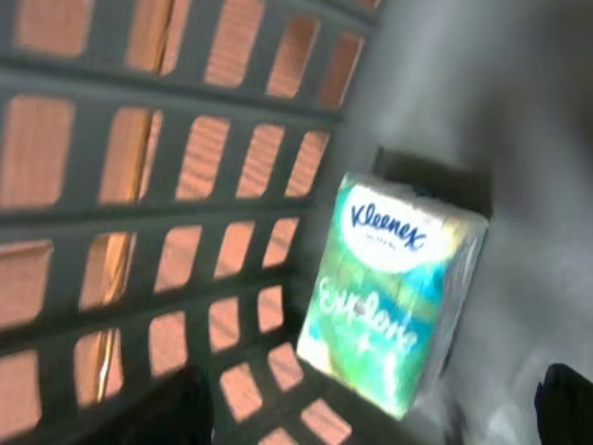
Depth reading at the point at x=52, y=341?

Around 14.9 cm.

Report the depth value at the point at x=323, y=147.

About 18.8 cm.

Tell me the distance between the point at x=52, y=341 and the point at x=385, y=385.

It comes to 10.2 cm.

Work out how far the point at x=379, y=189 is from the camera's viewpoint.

About 16.1 cm.

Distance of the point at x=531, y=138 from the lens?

Roughly 15.7 cm.

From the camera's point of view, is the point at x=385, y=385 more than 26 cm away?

nope

